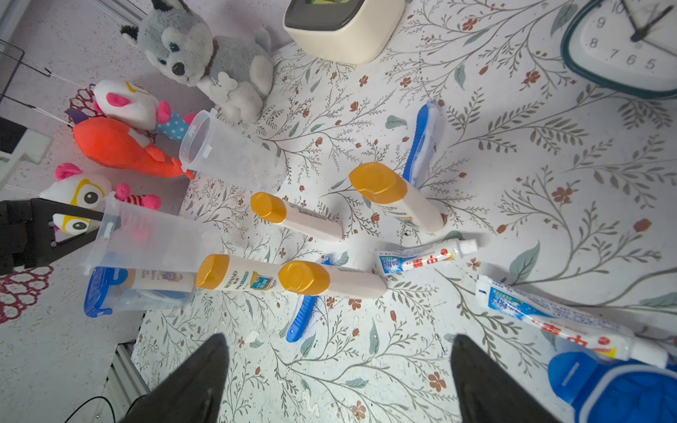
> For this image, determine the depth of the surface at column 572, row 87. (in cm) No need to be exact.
23 cm
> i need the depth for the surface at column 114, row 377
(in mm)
642 mm
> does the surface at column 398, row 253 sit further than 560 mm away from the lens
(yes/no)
No
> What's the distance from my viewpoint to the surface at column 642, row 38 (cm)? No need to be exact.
17 cm
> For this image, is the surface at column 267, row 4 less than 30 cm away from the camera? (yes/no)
No
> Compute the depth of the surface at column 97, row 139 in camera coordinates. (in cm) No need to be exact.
53 cm
